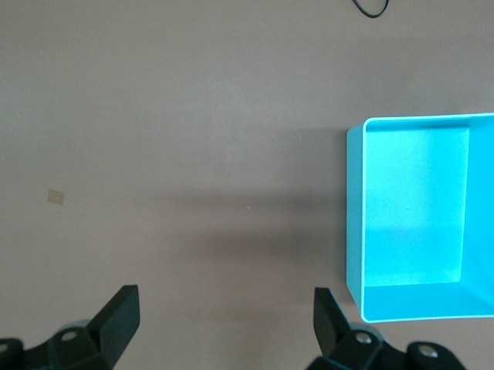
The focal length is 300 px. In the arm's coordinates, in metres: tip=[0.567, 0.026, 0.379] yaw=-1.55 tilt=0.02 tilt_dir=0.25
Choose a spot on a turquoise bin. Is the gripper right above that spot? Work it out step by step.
Turquoise bin: at (353, 216)
Spot straight below the gripper: (241, 197)
Gap right in the image ≈ 0.188 m
Gap up in the image ≈ -0.028 m
Image right, in the arm's axes = (cos(yaw), sin(yaw)) = (cos(-1.55), sin(-1.55)) = (0.021, -1.000)
Image up, in the arm's axes = (-sin(yaw), cos(yaw)) = (1.000, 0.021)
Move = gap right × image right + gap up × image up = 0.188 × (0.021, -1.000) + (-0.028) × (1.000, 0.021) = (-0.024, -0.189) m
Goal = tip + move = (0.567, 0.026) + (-0.024, -0.189) = (0.543, -0.163) m
Distance to move = √((-0.024)² + (-0.189)²) = 0.191 m
Lined up (within 0.02 m)? 0.191 ≥ 0.02, so no
